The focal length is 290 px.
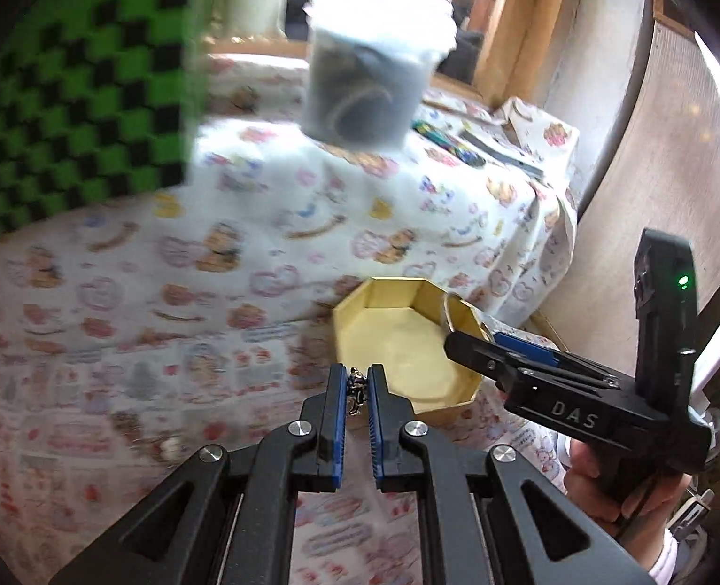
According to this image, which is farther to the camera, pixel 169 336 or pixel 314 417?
pixel 169 336

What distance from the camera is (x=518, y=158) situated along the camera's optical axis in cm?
24.3

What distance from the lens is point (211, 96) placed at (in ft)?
0.548

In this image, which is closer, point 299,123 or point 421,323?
point 299,123

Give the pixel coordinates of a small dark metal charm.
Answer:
[357, 393]

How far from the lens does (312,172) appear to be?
0.149 metres

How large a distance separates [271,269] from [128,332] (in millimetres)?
133

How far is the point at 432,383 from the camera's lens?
22.3cm

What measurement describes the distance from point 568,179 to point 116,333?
0.480 metres

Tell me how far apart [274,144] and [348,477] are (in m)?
0.209

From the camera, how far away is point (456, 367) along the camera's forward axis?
0.775 feet

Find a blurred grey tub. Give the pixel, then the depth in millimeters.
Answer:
(368,78), 131 millimeters

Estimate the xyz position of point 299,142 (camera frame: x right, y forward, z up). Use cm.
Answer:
(-3.4, 14.7, 8.6)

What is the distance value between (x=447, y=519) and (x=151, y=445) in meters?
0.193

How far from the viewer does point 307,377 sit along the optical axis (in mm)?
210

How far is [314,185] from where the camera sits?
0.511ft

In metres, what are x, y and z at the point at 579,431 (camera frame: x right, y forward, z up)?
(0.091, 0.083, -0.056)

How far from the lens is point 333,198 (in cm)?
16.9

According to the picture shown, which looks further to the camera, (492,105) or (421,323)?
(492,105)
